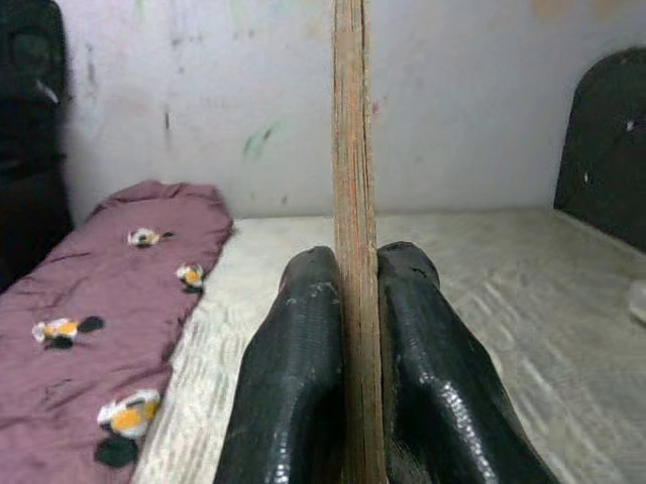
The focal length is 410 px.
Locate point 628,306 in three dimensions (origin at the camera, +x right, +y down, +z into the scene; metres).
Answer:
(0.680, 0.146, 0.915)

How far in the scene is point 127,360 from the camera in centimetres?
73.3

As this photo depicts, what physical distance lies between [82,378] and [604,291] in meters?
1.114

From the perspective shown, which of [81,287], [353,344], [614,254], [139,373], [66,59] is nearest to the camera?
[353,344]

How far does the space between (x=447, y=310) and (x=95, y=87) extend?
5.268 feet

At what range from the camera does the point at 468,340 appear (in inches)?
2.53

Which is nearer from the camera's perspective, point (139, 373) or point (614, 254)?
point (139, 373)

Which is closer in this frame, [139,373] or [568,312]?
[139,373]

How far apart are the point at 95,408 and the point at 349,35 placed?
71.0 centimetres

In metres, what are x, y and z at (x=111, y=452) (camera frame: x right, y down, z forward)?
(-0.290, 0.290, 0.562)

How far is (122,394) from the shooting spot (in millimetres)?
658

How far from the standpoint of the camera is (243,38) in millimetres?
1338

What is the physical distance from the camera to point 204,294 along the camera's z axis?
99.7cm

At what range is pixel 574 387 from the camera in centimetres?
68.4

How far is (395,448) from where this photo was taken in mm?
64

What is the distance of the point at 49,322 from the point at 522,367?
0.942 meters

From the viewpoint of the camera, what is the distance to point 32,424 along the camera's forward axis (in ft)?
1.998

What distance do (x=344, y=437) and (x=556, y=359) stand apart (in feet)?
2.719

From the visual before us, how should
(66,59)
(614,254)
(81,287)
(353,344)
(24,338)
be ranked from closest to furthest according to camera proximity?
(353,344) → (24,338) → (81,287) → (614,254) → (66,59)

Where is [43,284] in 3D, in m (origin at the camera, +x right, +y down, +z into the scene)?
(-0.691, 0.109, 1.015)

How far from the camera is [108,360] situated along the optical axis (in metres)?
0.738

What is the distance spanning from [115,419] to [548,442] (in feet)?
2.053

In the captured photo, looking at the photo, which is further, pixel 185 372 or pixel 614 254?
pixel 614 254
